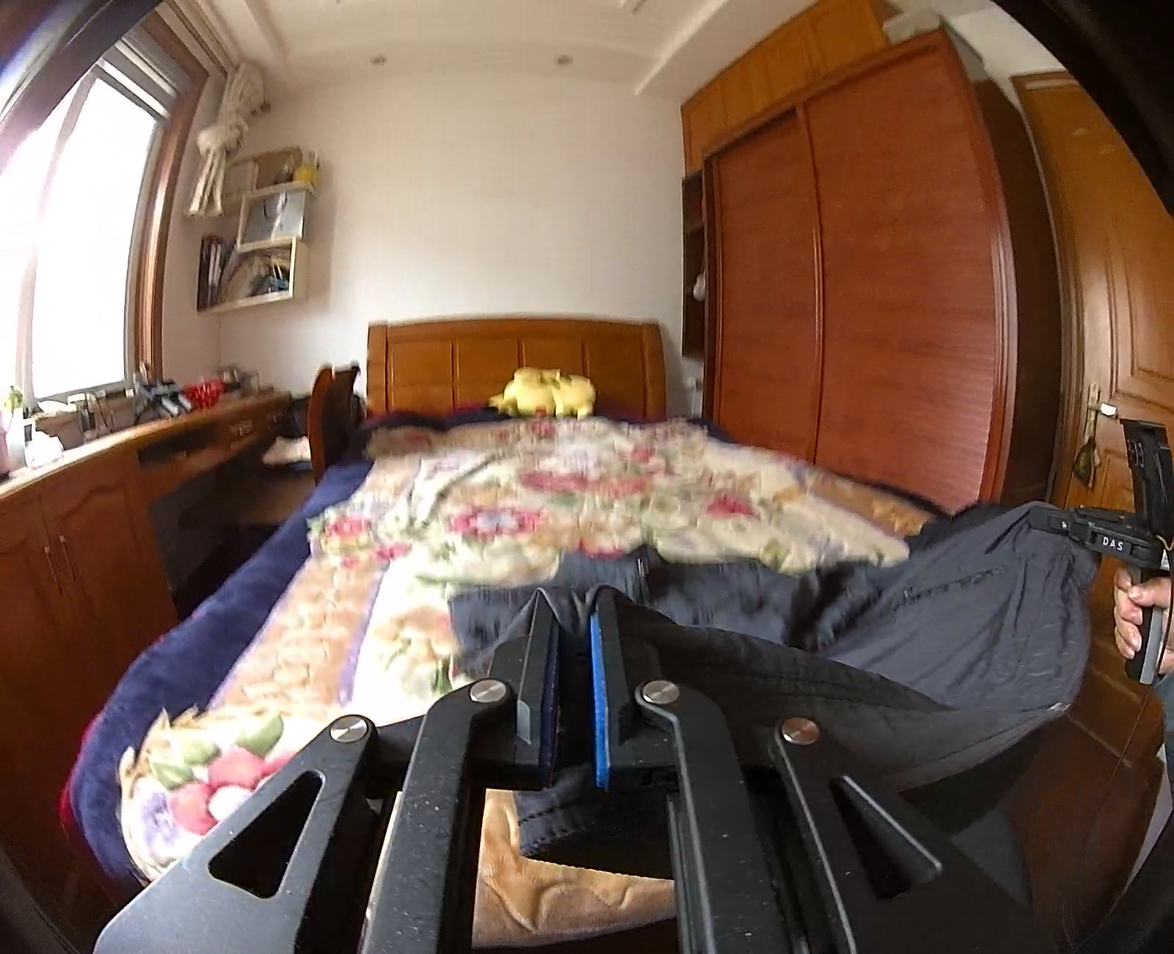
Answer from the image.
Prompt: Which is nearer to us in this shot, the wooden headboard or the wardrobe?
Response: the wardrobe

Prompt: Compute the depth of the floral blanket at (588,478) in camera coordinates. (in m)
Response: 1.26 m

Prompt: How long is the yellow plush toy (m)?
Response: 0.40 m

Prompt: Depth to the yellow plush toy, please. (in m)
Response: 1.88 m

